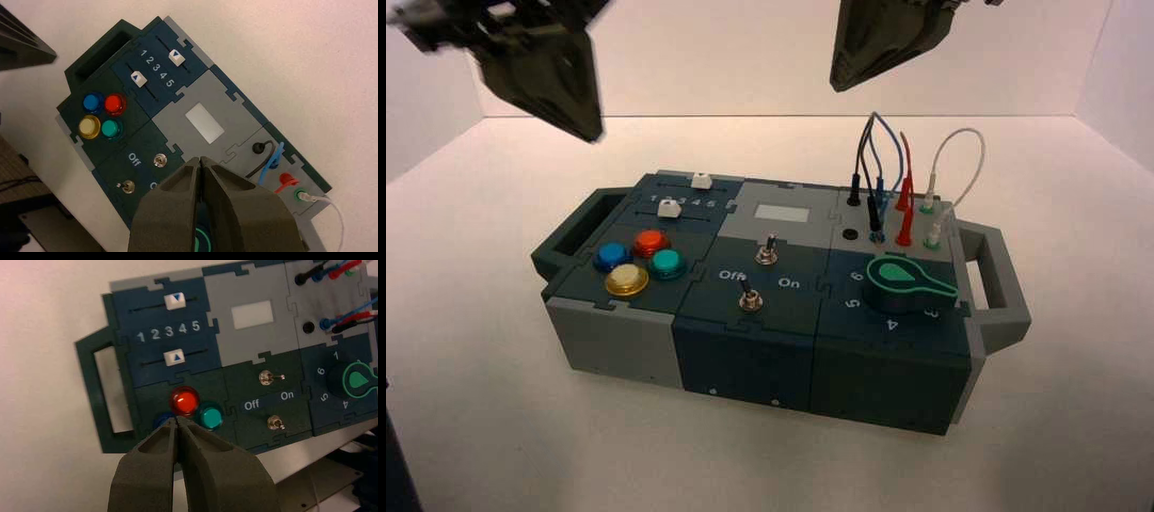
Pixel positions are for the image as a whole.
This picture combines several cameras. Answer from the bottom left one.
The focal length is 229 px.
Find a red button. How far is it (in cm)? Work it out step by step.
Position in the image: (184, 400)
Edge pixels: (170, 398), (199, 404)
Size in the image = √((199 - 170)² + (404 - 398)²) = 30 px
Actual size ≈ 3.1 cm
Depth = focal length × actual size / size in the image = 229 × 3.1 / 30 = 23.7 cm
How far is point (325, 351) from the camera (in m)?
0.27
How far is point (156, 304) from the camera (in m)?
0.24
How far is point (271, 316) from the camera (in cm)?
26.1
